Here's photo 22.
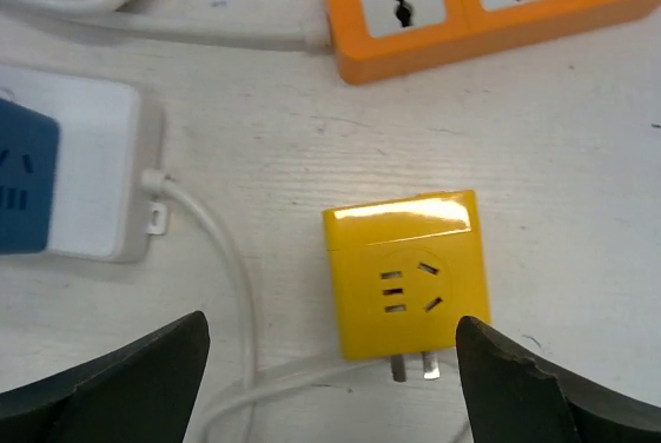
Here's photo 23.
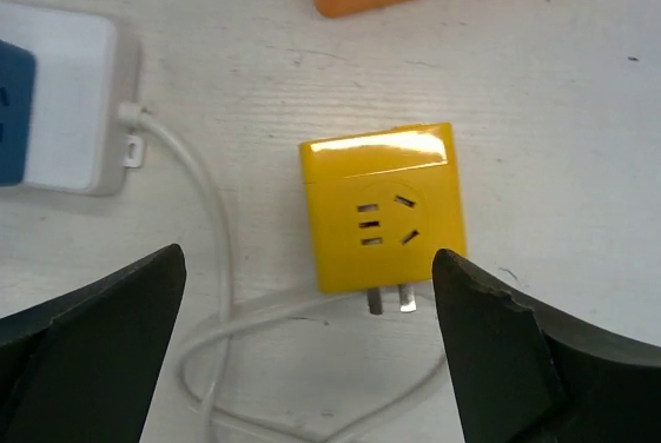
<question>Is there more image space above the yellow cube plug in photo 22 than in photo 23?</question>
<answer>yes</answer>
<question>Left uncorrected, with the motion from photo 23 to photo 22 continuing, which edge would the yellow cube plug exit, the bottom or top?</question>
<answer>bottom</answer>
